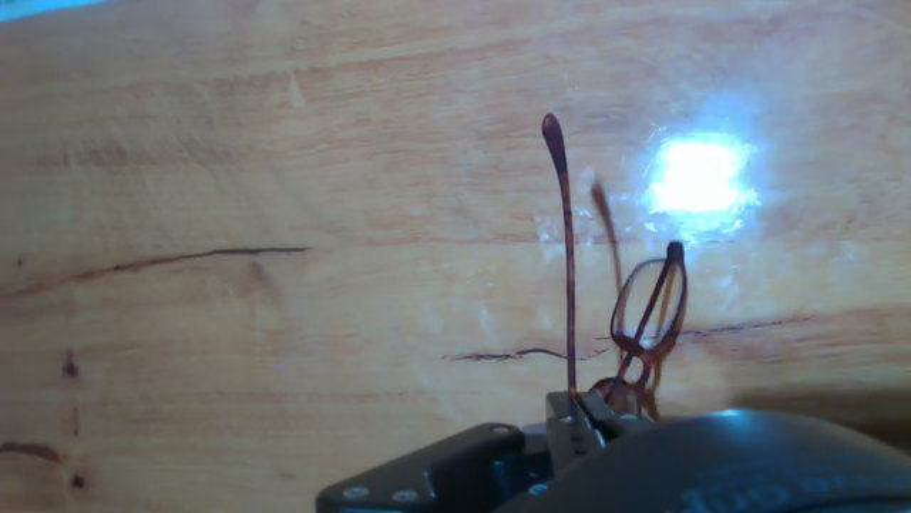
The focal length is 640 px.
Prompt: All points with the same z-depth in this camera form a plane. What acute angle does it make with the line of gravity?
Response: 68°.

